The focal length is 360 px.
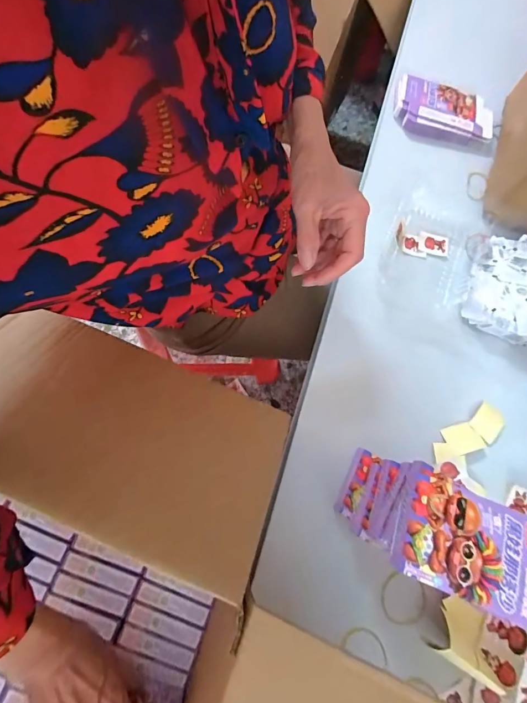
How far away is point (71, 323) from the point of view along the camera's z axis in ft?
1.344

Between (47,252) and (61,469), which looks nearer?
(47,252)

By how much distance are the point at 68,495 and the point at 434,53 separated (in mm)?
1047

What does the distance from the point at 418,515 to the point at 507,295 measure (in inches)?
12.45

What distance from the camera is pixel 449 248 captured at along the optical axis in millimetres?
471

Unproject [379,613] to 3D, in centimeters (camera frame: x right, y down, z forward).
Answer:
(11.0, 23.8, 38.5)

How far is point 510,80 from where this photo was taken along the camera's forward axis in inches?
25.75

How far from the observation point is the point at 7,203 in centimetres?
17.1

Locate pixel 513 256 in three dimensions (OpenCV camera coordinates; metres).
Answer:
(0.324, -0.129, 0.452)

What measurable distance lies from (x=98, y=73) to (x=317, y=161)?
0.641 ft

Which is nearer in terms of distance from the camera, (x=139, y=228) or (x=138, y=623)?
(x=139, y=228)

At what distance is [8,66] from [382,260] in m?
0.408

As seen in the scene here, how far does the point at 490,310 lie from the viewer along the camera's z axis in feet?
1.449

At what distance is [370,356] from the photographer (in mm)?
445

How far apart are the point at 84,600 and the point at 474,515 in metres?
0.440

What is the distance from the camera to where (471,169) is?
495 millimetres

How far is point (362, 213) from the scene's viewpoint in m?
0.302

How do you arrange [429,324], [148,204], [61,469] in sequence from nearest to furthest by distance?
[148,204] → [61,469] → [429,324]

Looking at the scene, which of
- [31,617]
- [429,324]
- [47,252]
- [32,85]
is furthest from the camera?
[429,324]

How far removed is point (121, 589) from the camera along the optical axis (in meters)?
0.485

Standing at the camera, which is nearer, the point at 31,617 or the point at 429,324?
the point at 31,617

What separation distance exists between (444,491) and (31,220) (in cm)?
31.9

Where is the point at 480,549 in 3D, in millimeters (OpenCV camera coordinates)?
(150, 131, 272)
